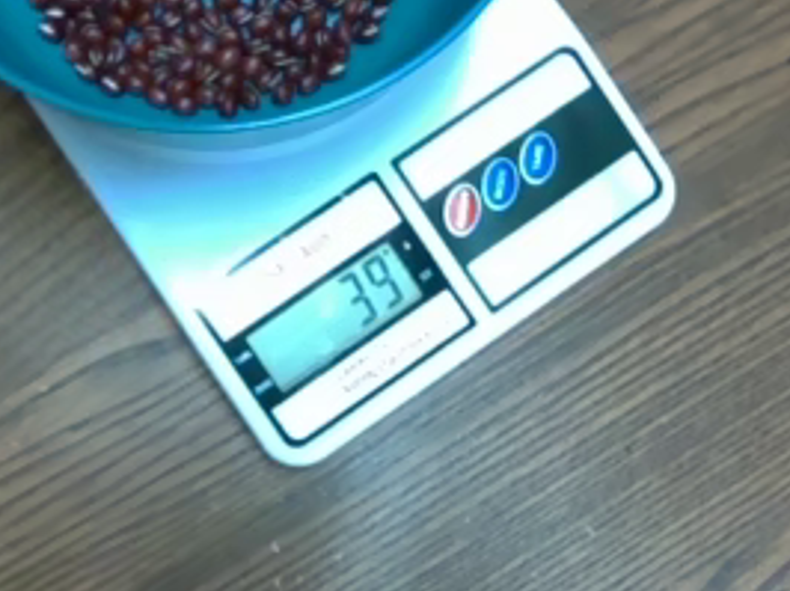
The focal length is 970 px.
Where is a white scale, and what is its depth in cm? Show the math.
Position in the image: (354, 239)
Edges: (162, 293), (569, 20)
Apparent size = √((569 - 162)² + (293 - 20)²) = 490 px
Actual size ≈ 15.1 cm
Depth = focal length · actual size / apparent size = 970 · 15.1 / 490 = 29.9 cm
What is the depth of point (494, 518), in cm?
29.9
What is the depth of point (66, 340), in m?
0.304
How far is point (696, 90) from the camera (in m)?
0.318
